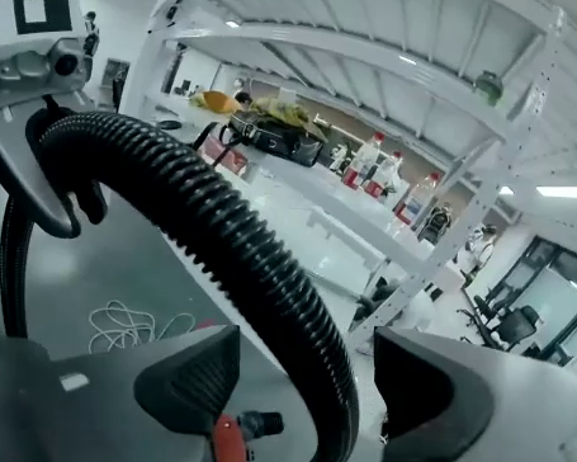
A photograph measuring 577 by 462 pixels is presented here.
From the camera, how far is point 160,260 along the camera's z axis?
3.082 ft

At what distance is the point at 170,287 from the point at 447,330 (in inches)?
135.21

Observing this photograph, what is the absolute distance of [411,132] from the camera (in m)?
0.813

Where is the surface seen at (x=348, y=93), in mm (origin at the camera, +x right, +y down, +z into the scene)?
(305, -736, 864)

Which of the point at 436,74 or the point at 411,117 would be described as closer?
the point at 436,74

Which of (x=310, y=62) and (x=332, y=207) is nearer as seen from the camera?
(x=332, y=207)

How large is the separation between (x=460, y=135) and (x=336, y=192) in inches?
20.43

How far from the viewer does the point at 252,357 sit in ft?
2.473

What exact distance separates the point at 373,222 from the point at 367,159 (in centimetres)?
20.1

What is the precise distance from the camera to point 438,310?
2.545 m

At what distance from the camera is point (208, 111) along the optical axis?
105.0 cm

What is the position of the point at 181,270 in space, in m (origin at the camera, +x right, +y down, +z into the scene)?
(-0.574, 0.212, 0.959)

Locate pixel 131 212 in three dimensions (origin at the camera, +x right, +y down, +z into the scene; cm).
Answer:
(-105.2, -12.4, 109.7)

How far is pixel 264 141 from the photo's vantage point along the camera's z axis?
58.4cm

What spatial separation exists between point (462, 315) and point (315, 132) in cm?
444.2

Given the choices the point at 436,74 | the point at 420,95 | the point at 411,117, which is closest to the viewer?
the point at 436,74

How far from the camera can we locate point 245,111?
2.205 feet

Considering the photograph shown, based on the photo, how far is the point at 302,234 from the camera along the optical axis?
1100 millimetres

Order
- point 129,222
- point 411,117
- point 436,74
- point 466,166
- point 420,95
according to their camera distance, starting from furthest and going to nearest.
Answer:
point 129,222
point 411,117
point 466,166
point 420,95
point 436,74

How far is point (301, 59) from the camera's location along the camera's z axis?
70.1cm

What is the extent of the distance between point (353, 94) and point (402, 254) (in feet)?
2.706

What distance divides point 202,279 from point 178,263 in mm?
174

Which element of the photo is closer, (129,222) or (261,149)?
(261,149)
